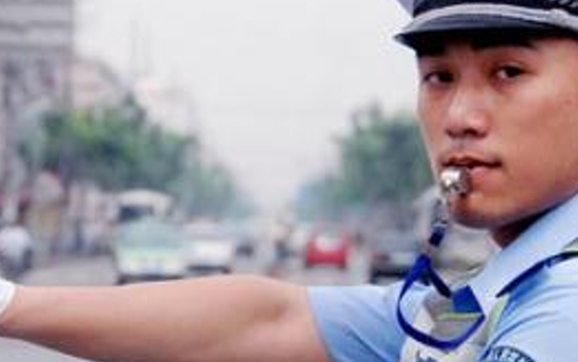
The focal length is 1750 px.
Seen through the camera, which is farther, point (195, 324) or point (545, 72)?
point (195, 324)

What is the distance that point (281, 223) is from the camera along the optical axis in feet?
161

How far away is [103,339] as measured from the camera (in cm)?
218

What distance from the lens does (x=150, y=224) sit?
1534 inches

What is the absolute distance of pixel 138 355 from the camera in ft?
7.22

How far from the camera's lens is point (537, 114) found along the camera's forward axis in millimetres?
1752

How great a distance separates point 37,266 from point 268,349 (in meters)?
51.7

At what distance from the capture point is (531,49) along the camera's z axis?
5.76 feet

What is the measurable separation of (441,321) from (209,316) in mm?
406

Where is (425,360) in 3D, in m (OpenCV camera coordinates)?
(0.15, 0.19, 1.87)

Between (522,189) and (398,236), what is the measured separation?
4571cm

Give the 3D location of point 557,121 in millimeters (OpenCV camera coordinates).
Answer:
(270, -60, 1765)

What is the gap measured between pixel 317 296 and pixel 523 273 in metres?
0.58

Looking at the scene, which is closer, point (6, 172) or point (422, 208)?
point (6, 172)

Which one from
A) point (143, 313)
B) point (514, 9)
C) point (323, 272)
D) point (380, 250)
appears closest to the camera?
point (514, 9)

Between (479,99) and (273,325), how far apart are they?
23.1 inches

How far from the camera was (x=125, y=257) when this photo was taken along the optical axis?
123 feet

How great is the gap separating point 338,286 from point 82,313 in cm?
34

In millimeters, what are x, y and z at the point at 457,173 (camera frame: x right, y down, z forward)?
(170, -8, 1767)

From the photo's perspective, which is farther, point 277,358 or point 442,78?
point 277,358

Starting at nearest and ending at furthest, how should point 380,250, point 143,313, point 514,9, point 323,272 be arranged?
point 514,9 → point 143,313 → point 380,250 → point 323,272

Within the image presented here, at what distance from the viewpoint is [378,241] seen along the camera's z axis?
154ft

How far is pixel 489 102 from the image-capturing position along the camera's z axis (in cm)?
176
